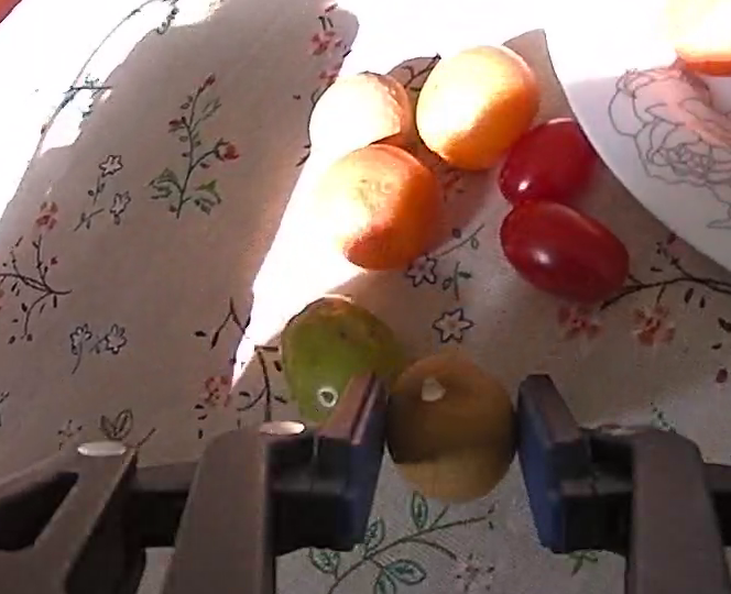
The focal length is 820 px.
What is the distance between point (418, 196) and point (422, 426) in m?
0.076

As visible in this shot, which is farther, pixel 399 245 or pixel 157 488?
pixel 399 245

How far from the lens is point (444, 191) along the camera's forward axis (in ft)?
0.707

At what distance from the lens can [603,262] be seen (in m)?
0.177

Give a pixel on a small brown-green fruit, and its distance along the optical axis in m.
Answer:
(450, 446), 0.135 m

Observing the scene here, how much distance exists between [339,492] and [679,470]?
0.131 ft

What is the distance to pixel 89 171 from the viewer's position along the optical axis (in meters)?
0.275

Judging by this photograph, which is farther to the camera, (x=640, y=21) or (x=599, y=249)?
(x=640, y=21)

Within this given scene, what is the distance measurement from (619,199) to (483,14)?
7.8cm

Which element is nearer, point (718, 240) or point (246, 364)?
point (718, 240)

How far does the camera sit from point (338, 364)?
0.182 meters

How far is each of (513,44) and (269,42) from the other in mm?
86

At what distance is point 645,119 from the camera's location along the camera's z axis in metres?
0.186

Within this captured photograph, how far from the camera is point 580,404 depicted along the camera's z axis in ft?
0.591

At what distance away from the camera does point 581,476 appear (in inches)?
3.87

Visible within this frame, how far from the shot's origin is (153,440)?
220mm

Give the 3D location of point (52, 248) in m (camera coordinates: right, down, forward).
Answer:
(-0.108, -0.015, 0.267)

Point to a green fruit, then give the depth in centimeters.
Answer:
[337,347], 18.3 centimeters

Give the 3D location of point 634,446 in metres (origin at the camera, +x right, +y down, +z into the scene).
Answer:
(0.032, 0.018, 0.094)
